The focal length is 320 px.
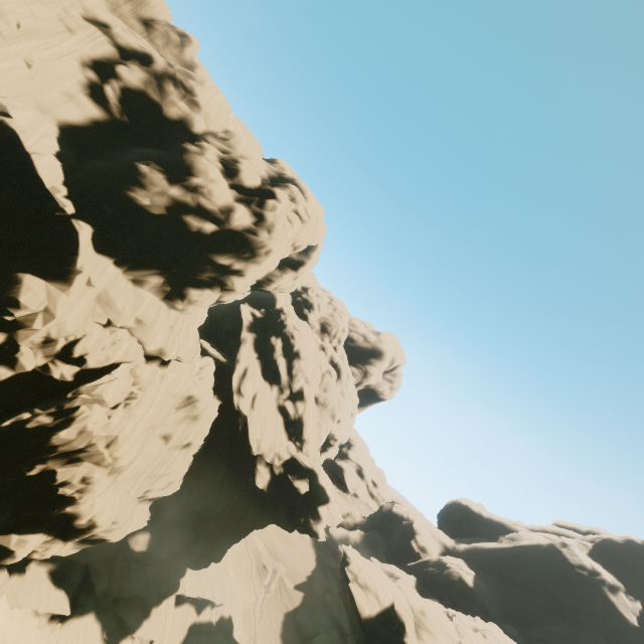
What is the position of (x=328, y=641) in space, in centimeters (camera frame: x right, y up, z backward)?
(99, -4849, -4888)

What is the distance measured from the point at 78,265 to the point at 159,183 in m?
7.49

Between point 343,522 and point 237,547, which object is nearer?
point 237,547

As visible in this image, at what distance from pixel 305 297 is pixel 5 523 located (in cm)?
4524

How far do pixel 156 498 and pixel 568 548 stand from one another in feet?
243

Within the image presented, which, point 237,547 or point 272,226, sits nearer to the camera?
point 272,226

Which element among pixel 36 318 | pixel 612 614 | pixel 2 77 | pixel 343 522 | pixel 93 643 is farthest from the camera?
pixel 343 522

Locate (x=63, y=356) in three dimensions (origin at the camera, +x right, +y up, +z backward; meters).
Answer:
(-14.79, -1.99, -18.45)

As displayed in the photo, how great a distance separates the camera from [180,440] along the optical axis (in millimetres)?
29031

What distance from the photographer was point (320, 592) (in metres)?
58.1

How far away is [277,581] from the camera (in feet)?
181

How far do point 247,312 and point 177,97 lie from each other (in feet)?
89.0

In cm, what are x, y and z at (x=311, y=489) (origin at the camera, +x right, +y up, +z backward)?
(-126, -1998, -3841)

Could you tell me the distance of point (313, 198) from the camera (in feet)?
102

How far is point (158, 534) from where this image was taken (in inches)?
1222

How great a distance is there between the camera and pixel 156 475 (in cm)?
2862

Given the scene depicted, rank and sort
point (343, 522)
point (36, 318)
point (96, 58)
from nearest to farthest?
point (36, 318), point (96, 58), point (343, 522)

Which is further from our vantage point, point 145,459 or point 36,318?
point 145,459

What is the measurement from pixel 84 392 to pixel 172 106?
911 inches

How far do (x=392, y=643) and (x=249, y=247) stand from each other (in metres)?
45.3

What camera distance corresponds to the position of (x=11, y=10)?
19.8 meters

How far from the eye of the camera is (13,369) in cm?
1714

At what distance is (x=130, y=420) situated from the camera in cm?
2072
